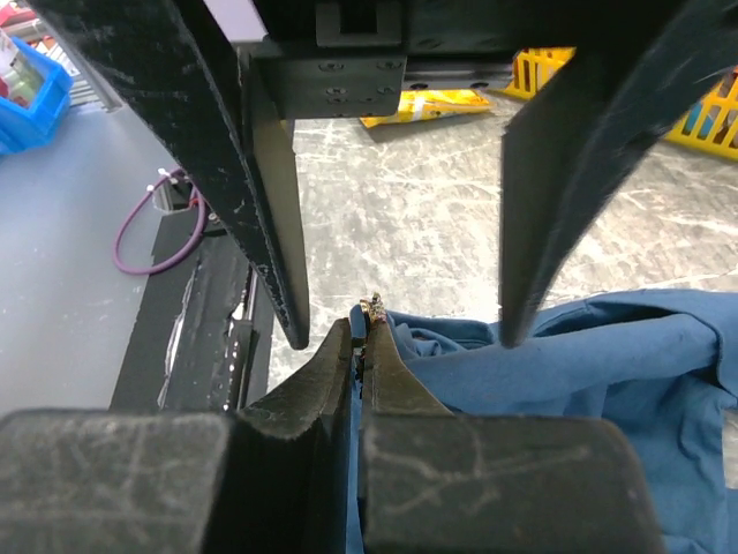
Query: Of the surface at column 117, row 28 and the surface at column 513, row 109, which has the smaller depth?
Result: surface at column 117, row 28
Query: Estimate the distance between the camera and the surface at column 145, row 27. [meters] Number only.
Result: 0.068
Query: Of the surface at column 19, row 260 and the surface at column 179, row 499, is the latter farther from the camera? (Y/N)
Result: N
Query: What's the distance to the surface at column 401, row 154 from the camera position? [meters] Number only.
Result: 0.551
Query: So how far away from us is the surface at column 206, row 297 in this picture? [meters] Number only.
Result: 0.469
Query: Estimate the true distance between the surface at column 206, row 297 and the surface at column 117, row 28. [meters] Number only.
Result: 0.429
Query: what is distance between the surface at column 401, row 154 and the surface at column 179, row 499
[meters] Number only.
Result: 0.547
